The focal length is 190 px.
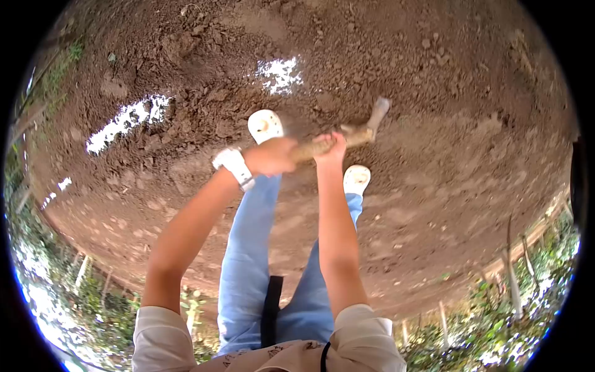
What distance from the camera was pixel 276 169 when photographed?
0.257 meters

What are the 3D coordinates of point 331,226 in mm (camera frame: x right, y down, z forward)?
(62, 73, 342)

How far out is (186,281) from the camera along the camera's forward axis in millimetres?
2098

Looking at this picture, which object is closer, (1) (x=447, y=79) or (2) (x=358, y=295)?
(2) (x=358, y=295)

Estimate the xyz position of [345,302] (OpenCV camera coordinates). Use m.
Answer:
(0.073, 0.178, 0.248)

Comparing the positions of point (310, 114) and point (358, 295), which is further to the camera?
point (310, 114)

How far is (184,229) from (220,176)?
82 millimetres

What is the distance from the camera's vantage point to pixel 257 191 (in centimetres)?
46.1

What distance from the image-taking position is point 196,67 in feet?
1.742

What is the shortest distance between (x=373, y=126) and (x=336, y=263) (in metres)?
0.516

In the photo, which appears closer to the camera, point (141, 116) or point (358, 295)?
point (358, 295)

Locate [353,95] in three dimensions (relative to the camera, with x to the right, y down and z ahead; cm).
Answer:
(19.3, -31.3, 59.3)

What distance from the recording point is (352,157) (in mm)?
772

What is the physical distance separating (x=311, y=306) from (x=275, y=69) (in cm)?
72.0

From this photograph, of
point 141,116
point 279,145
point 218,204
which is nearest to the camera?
point 218,204

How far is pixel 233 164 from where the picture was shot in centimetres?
22.9

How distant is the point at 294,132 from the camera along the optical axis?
70.8 centimetres

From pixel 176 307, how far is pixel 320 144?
38.3 centimetres

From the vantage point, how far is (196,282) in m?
2.054

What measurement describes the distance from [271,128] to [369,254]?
1.171 metres

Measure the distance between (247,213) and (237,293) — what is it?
188 millimetres

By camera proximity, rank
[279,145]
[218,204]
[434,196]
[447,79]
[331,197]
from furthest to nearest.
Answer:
[434,196]
[447,79]
[331,197]
[279,145]
[218,204]

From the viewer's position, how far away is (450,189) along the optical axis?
2.956ft
